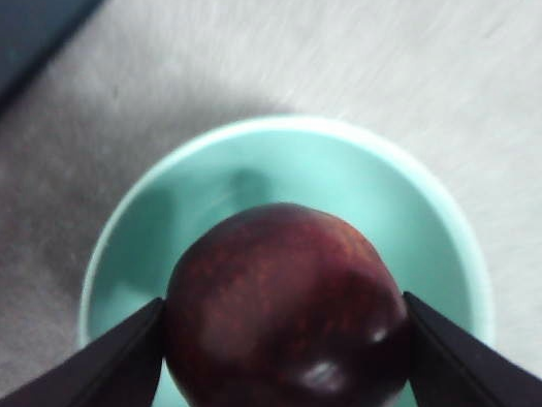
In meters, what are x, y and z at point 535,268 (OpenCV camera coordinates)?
(0.121, 0.030, 0.213)

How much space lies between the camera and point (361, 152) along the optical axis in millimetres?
161

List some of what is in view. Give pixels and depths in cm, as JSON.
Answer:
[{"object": "plum", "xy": [283, 331], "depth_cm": 9.6}, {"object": "bowl", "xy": [206, 196], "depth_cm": 18.1}]

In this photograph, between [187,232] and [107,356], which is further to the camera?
[187,232]

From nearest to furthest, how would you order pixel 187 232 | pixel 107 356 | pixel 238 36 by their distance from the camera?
pixel 107 356 < pixel 187 232 < pixel 238 36

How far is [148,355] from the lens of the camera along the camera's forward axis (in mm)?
107

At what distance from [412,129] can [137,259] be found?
0.132m

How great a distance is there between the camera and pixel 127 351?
96mm

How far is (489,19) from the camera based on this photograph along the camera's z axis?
226 millimetres

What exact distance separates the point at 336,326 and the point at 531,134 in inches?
6.94

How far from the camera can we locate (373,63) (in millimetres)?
214

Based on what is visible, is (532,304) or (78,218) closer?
(78,218)

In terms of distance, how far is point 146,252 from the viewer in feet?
0.548

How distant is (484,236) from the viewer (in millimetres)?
211

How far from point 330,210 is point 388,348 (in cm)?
9.5

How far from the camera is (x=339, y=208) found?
0.617 ft

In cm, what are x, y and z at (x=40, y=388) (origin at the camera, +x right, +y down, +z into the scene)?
(-3.9, 3.1, 8.1)

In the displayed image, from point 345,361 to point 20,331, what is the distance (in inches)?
5.50
